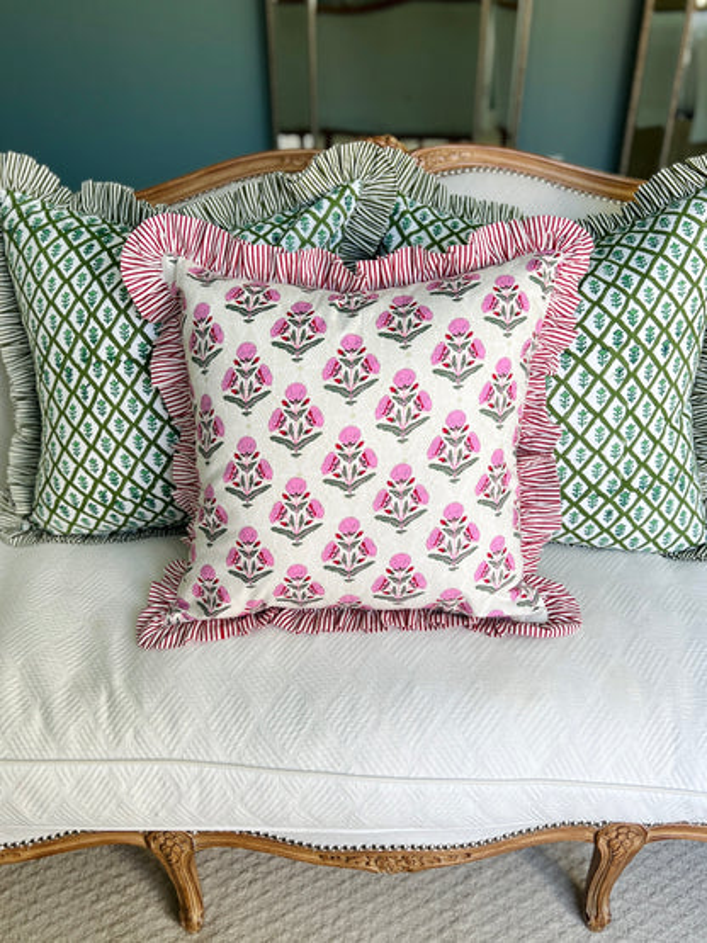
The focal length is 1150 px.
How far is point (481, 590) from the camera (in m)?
1.512
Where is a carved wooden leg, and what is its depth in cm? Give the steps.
Location: (609, 869)
Edges: (588, 926), (626, 824)
Apparent size = sqrt((626 - 588)^2 + (926 - 824)^2) = 109 px
Actual size: about 14.7 cm
Distance from the camera = focal length * actual size / apparent size = 1150 * 14.7 / 109 = 155.1 cm
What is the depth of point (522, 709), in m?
1.457
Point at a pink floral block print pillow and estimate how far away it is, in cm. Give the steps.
Location: (361, 430)
Edges: (174, 420), (554, 437)
Apparent size = sqrt((554 - 174)^2 + (437 - 420)^2) = 380 px
Actual size: about 49.6 cm
Distance from the camera = focal length * actual size / apparent size = 1150 * 49.6 / 380 = 150.1 cm
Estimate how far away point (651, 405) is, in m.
1.599
